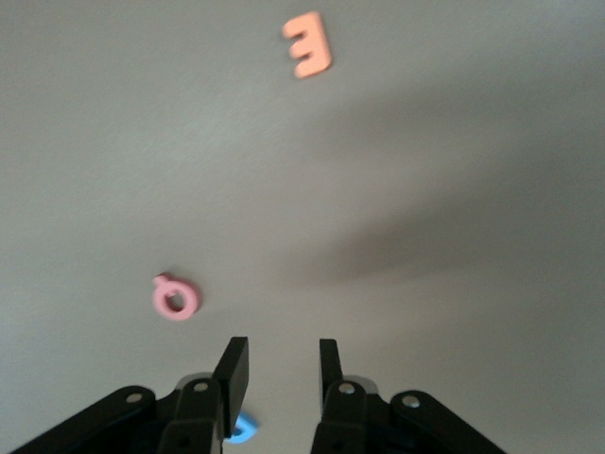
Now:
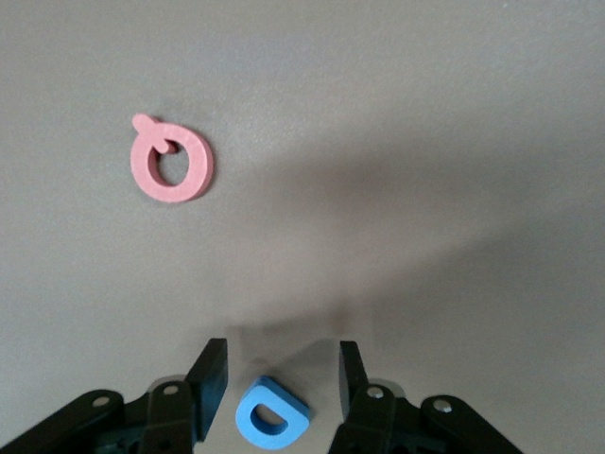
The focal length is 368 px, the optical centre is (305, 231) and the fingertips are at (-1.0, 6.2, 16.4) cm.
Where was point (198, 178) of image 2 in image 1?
[193, 305]
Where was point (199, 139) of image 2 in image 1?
[192, 289]
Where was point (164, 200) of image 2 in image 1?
[175, 319]
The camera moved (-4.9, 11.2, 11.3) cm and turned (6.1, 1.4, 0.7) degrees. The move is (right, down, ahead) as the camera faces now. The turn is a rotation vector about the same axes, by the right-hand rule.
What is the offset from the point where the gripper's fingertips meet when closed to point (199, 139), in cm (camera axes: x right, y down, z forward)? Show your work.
Match in image 1: (192, 289)
Lens distortion: small
With the camera's turn undone = (192, 289) rotated by (-6.1, -1.4, -0.7) degrees = (180, 332)
Disparity in y = 332 - 139 = 193 px
Pixels from centre = 332 - 231 = 101 px
Depth = (focal length * move down - pixels from centre * move ahead) / disparity = (368 * 11.2 - 101 * 11.3) / 193 = (4121.6 - 1141.3) / 193 = 2980.3 / 193 = 15.4 cm
Right of the camera = (x - centre x) * depth / focal length = (199 - 305) * 15.4 / 368 = -4.4 cm
Down from the camera = (y - centre y) * depth / focal length = (139 - 231) * 15.4 / 368 = -3.9 cm
From the fingertips = (right, down, depth) - fingertips = (-4.4, -3.9, 15.4) - (-1.0, 6.2, 16.4) = (-3.4, -10.1, -1.0) cm
Would the fingertips close on that exact spot? no
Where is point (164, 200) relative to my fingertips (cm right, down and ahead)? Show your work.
Match in image 1: (175, 319)
Lens distortion: small
With the camera's turn undone = (175, 319) rotated by (-6.1, -1.4, -0.7) degrees = (162, 364)
Disparity in y = 364 - 200 = 164 px
Pixels from centre = 364 - 231 = 133 px
Depth = (focal length * move down - pixels from centre * move ahead) / disparity = (368 * 11.2 - 133 * 11.3) / 164 = (4121.6 - 1502.9) / 164 = 2618.7 / 164 = 16.0 cm
Right of the camera = (x - centre x) * depth / focal length = (164 - 305) * 16.0 / 368 = -6.1 cm
Down from the camera = (y - centre y) * depth / focal length = (200 - 231) * 16.0 / 368 = -1.3 cm
From the fingertips = (right, down, depth) - fingertips = (-6.1, -1.3, 16.0) - (-1.0, 6.2, 16.4) = (-5.1, -7.5, -0.4) cm
Would the fingertips close on that exact spot? no
